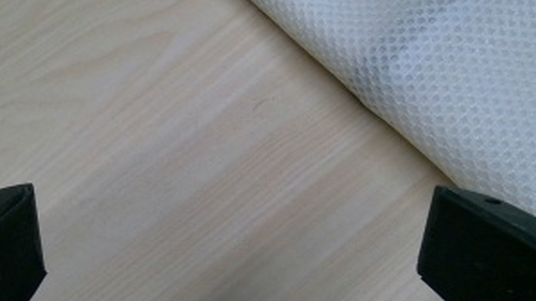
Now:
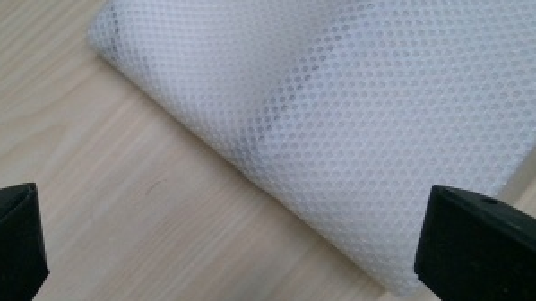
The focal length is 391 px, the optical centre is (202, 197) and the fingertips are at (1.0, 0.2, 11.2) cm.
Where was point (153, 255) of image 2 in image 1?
[256, 168]
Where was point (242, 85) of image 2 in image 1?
[376, 5]
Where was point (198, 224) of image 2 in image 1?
[305, 144]
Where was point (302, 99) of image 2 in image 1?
[443, 22]
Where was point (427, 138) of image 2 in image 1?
out of view
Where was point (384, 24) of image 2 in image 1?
out of view
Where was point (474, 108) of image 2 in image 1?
out of view
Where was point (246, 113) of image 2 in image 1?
[378, 33]
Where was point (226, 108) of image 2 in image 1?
[354, 27]
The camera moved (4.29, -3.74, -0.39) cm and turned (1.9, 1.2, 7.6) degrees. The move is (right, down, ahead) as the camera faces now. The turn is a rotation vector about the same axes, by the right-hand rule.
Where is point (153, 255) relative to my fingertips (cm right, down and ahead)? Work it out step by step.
In image 1: (256, 168)
Lens distortion: small
With the camera's turn undone = (256, 168) rotated by (-1.9, -1.2, -7.6) degrees = (244, 175)
Parallax in x = 244 - 153 = 91 px
Pixels from centre = 244 - 202 = 42 px
Depth = (focal length * move right - pixels from centre * move ahead) / parallax = (391 * 4.29 - 42 * (-0.39)) / 91 = (1677.39 - (-16.38)) / 91 = 1693.77 / 91 = 18.6 cm
Right of the camera = (x - centre x) * depth / focal length = (153 - 202) * 18.6 / 391 = -2.3 cm
Down from the camera = (y - centre y) * depth / focal length = (255 - 197) * 18.6 / 391 = 2.8 cm
Offset = (right, down, depth) - fingertips = (-2.3, 2.8, 18.6) - (1.0, 0.2, 11.2) = (-3.3, 2.6, 7.4) cm
Between the fingers? no
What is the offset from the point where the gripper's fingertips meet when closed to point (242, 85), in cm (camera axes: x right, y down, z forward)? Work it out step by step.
In image 1: (376, 5)
Lens distortion: small
With the camera's turn undone = (376, 5) rotated by (-1.9, -1.2, -7.6) degrees = (338, 2)
Parallax in x = 338 - 242 = 96 px
Pixels from centre = 338 - 202 = 136 px
Depth = (focal length * move right - pixels from centre * move ahead) / parallax = (391 * 4.29 - 136 * (-0.39)) / 96 = (1677.39 - (-53.04)) / 96 = 1730.43 / 96 = 18.0 cm
Right of the camera = (x - centre x) * depth / focal length = (242 - 202) * 18.0 / 391 = 1.8 cm
Down from the camera = (y - centre y) * depth / focal length = (85 - 197) * 18.0 / 391 = -5.2 cm
Offset = (right, down, depth) - fingertips = (1.8, -5.2, 18.0) - (1.0, 0.2, 11.2) = (0.8, -5.4, 6.8) cm
Between the fingers? no
